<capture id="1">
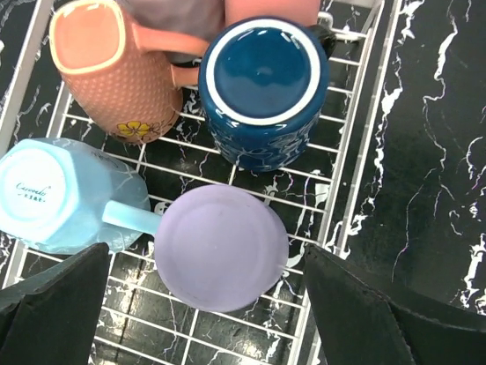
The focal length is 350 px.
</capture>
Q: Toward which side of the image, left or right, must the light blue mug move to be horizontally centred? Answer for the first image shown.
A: right
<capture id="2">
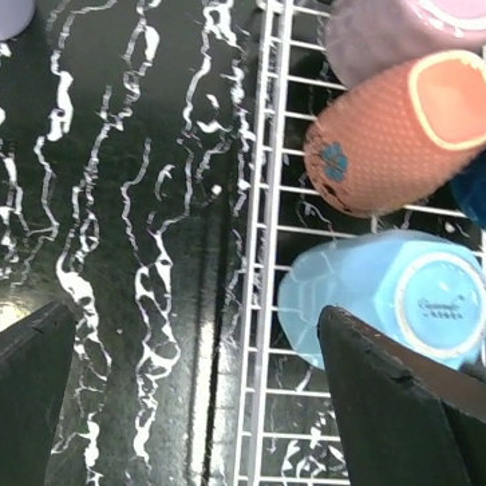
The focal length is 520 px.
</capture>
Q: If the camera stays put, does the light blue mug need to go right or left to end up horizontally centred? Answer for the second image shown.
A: left
